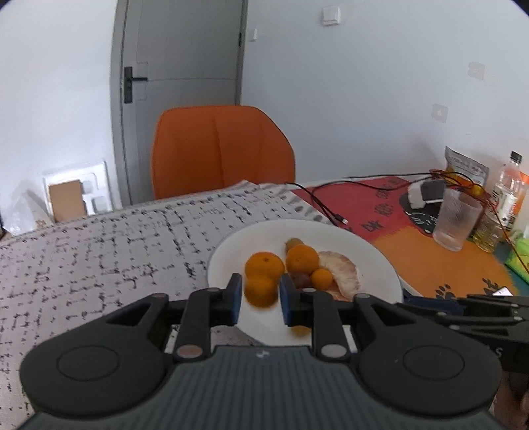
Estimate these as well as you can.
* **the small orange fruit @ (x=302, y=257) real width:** 4 cm
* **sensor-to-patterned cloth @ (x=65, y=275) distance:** 24 cm
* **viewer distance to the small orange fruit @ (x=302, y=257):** 27 cm
